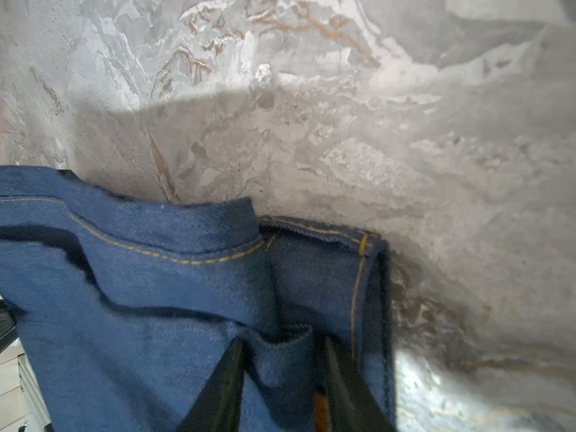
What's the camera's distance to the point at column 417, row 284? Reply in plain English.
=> About 9.4 cm from the camera.
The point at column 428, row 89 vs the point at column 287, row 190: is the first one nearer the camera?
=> Yep.
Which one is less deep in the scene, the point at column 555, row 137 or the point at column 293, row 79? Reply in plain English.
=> Going with the point at column 555, row 137.
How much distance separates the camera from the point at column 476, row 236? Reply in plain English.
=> Its depth is about 8.3 cm.
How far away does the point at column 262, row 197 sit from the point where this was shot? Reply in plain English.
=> Approximately 12.7 cm.
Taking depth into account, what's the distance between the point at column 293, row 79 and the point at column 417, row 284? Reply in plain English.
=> 9.7 cm
